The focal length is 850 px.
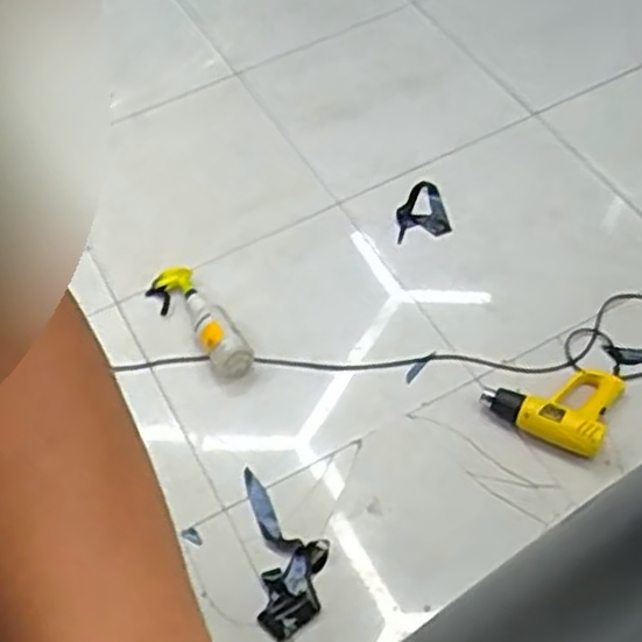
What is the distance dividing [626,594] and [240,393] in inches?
56.23

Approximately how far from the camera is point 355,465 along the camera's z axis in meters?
1.77

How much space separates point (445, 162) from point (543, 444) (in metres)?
0.84

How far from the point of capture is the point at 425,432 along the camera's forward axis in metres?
1.79

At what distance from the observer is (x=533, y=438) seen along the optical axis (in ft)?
5.71

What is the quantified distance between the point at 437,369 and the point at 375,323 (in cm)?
22.0

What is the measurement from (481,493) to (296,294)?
0.67 meters

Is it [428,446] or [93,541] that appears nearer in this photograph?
[93,541]

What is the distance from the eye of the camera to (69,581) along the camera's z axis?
0.25 m

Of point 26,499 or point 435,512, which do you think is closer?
point 26,499

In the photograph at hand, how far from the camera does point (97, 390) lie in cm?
30.5

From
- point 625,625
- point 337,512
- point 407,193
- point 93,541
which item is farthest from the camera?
point 407,193

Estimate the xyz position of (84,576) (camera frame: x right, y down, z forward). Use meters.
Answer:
(-0.072, 0.077, 0.254)

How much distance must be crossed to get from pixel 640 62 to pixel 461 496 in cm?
135.3

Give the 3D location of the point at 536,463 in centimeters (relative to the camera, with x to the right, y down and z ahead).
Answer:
(44.0, 29.0, 172.5)

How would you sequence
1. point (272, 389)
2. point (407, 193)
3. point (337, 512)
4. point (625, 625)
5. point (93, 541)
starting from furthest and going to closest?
1. point (407, 193)
2. point (272, 389)
3. point (337, 512)
4. point (625, 625)
5. point (93, 541)

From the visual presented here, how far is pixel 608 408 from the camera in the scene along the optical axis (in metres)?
1.80

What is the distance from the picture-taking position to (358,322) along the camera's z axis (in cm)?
203.3

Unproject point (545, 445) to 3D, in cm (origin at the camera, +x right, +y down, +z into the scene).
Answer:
(46.0, 25.5, 173.0)

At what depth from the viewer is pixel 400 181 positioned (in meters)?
2.23

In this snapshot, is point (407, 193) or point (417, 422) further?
point (407, 193)

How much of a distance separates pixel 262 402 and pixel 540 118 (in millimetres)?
1149

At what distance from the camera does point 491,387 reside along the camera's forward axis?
185.1 cm
